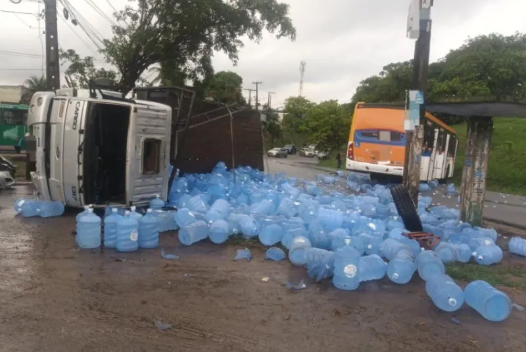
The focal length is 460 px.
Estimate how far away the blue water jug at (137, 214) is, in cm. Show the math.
Opposite edges: (130, 206), (140, 219)
Physical span ≈ 22.1 cm
Span in pixels = √((140 - 130)² + (219 - 206)²) = 16 px
Depth = focal length · physical span / span in pixels = 460 · 22.1 / 16 = 635.4 cm
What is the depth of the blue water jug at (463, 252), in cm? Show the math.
Opposite edges: (452, 243), (469, 261)
Physical span ≈ 34.2 cm
Span in pixels = √((469 - 452)² + (261 - 243)²) = 25 px
Depth = focal length · physical span / span in pixels = 460 · 34.2 / 25 = 629.3 cm
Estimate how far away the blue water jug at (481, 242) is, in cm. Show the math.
Opposite edges: (468, 245), (491, 238)
Physical span ≈ 34.8 cm
Span in pixels = √((491 - 468)² + (245 - 238)²) = 24 px
Depth = focal length · physical span / span in pixels = 460 · 34.8 / 24 = 667.0 cm
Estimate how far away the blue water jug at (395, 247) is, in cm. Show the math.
Opposite edges: (381, 255), (405, 245)
Physical span ≈ 33.5 cm
Span in pixels = √((405 - 381)² + (255 - 245)²) = 26 px
Depth = focal length · physical span / span in pixels = 460 · 33.5 / 26 = 592.7 cm
